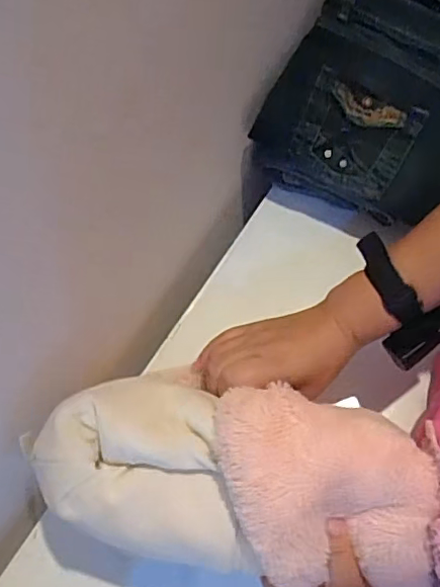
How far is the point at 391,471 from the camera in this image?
398 millimetres

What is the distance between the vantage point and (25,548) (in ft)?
1.962

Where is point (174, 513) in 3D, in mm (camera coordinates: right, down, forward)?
(-37, 181, 458)

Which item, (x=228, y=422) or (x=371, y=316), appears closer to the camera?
(x=228, y=422)

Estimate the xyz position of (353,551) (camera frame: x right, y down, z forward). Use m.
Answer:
(0.104, 0.201, 0.424)

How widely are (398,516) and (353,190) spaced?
0.366 m

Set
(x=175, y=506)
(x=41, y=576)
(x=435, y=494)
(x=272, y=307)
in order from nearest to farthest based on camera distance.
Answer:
(x=435, y=494), (x=175, y=506), (x=41, y=576), (x=272, y=307)

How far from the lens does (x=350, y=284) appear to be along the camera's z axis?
1.672 ft

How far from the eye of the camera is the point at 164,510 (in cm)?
45.8

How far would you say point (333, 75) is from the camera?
62.9 cm

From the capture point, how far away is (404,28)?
62.5 cm

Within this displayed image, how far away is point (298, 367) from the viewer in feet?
1.560

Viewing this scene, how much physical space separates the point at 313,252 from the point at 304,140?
14.1 cm

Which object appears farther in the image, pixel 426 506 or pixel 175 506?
pixel 175 506

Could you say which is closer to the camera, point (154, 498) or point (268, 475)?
point (268, 475)

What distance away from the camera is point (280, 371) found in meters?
0.474

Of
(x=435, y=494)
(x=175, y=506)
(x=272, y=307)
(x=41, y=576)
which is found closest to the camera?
(x=435, y=494)

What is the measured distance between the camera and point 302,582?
425 mm

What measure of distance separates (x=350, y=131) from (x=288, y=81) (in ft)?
0.284

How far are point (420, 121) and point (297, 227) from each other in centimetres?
18.4

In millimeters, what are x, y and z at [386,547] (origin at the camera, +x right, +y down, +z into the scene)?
(125, 189, 405)

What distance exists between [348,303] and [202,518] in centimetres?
22.2

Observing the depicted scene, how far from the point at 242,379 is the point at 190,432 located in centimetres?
6.2
